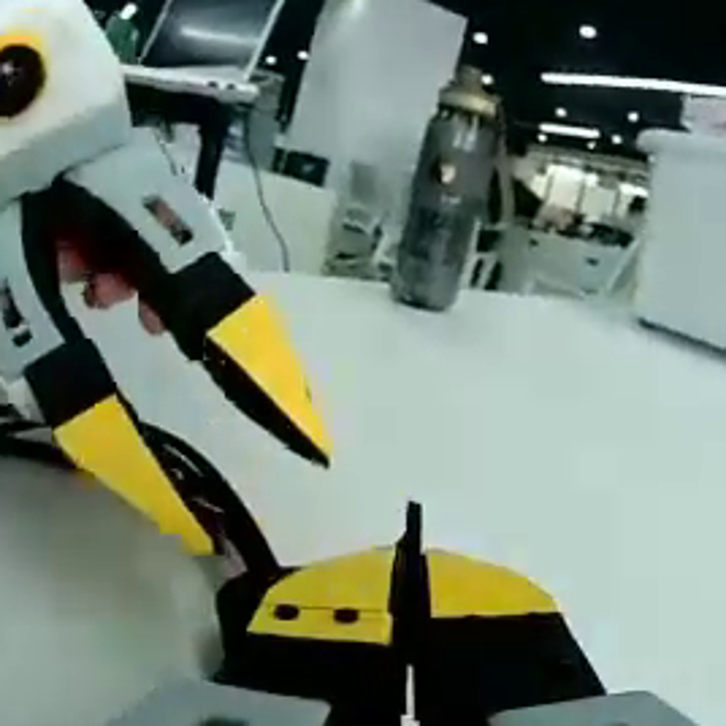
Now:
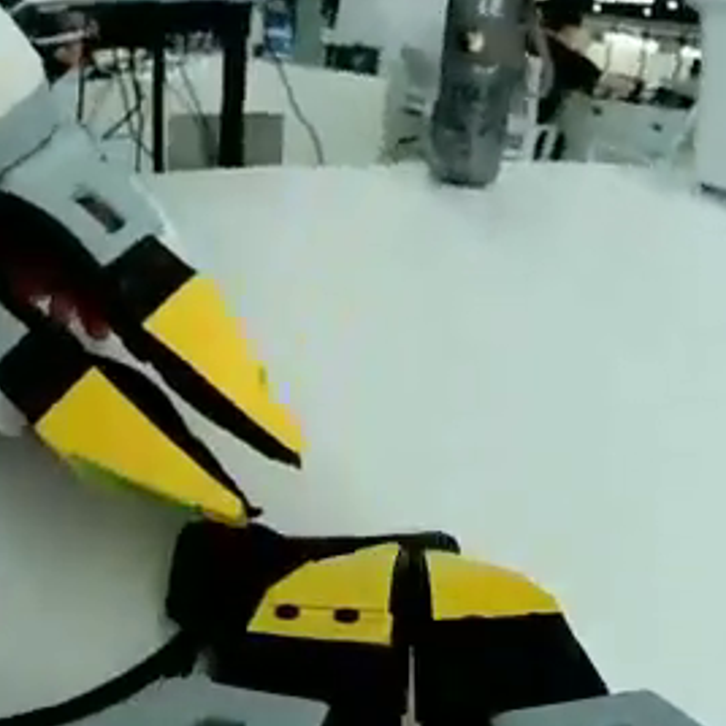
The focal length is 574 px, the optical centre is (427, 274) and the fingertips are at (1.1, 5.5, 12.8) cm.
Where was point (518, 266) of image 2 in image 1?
[482, 382]
